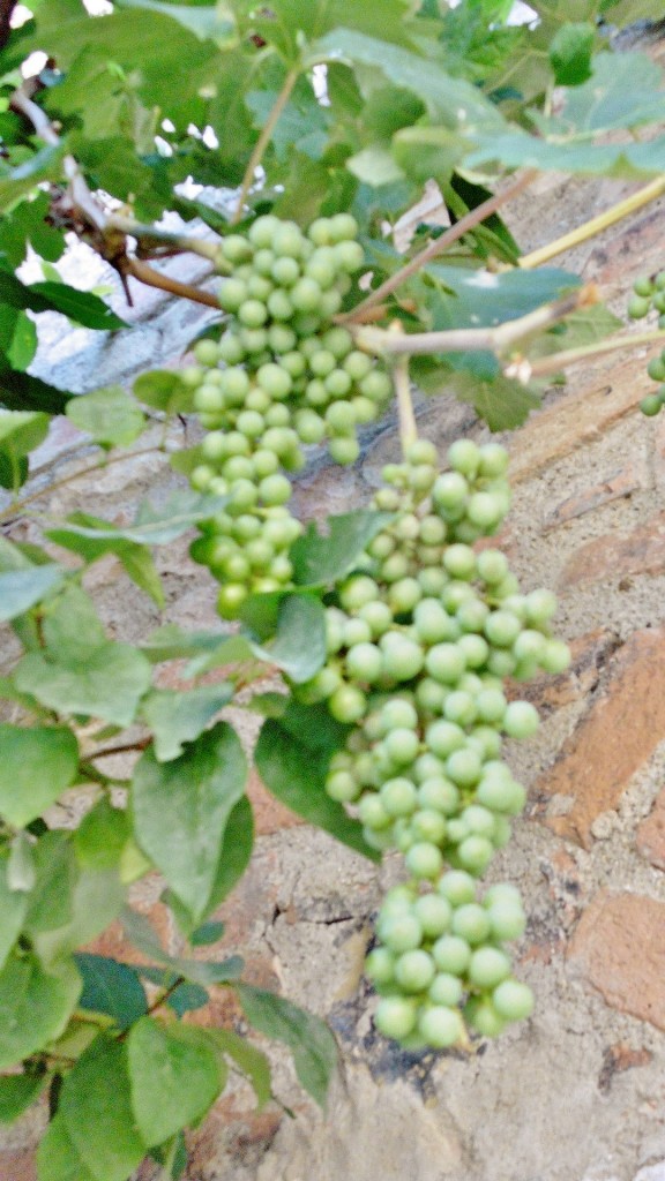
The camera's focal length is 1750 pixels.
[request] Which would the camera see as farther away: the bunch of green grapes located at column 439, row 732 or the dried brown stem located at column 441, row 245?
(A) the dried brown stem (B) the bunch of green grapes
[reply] (A)
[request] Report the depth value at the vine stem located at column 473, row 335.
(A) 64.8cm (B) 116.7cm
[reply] (A)
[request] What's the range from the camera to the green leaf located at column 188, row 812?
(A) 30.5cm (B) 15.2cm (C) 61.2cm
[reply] (C)
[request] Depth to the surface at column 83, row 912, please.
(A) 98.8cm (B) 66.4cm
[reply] (B)
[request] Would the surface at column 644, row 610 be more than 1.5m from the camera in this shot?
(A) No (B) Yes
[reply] (A)
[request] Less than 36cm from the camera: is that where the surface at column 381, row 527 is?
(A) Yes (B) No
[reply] (B)
